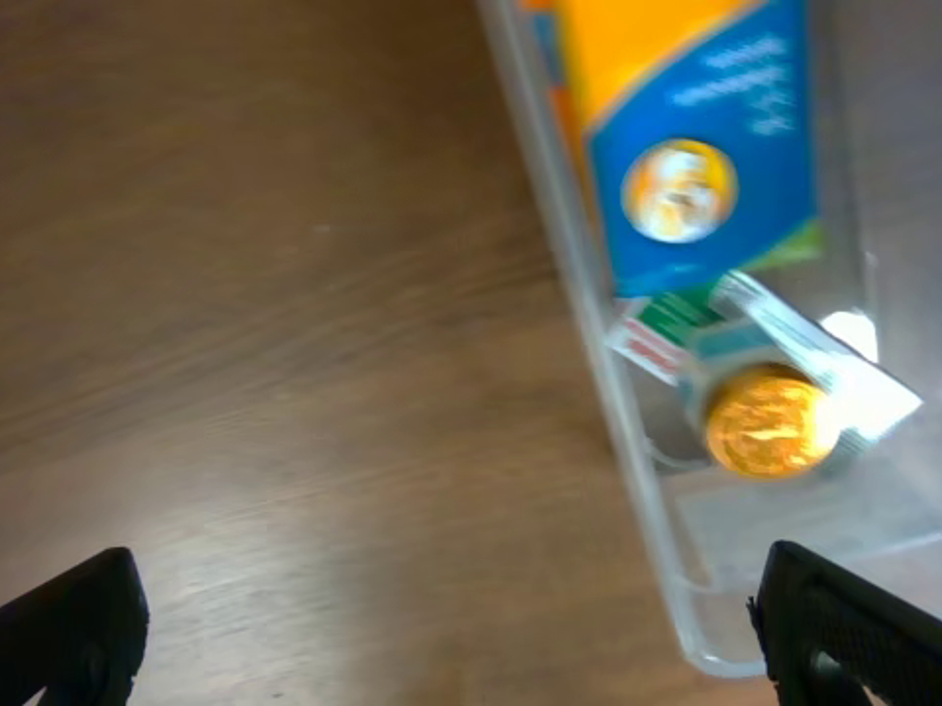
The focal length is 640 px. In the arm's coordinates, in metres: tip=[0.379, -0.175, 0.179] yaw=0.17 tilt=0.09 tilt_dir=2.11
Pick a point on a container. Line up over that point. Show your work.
Container: at (941, 283)
Going straight down, the gripper lands at: (474, 268)
Error right in the image: about 0.201 m
Error up in the image: about -0.002 m
Image right, in the arm's axes = (cos(yaw), sin(yaw)) = (cos(0.17), sin(0.17)) = (0.986, 0.169)
Image up, in the arm's axes = (-sin(yaw), cos(yaw)) = (-0.169, 0.986)
Move = error right * image right + error up * image up = 0.201 * (0.986, 0.169) + (-0.002) * (-0.169, 0.986) = (0.199, 0.032) m
Goal = tip + move = (0.379, -0.175) + (0.199, 0.032) = (0.578, -0.143) m
Distance to move = sqrt(0.199^2 + 0.032^2) = 0.202 m
Already lined up (within 0.02 m)? 0.202 >= 0.02, so no
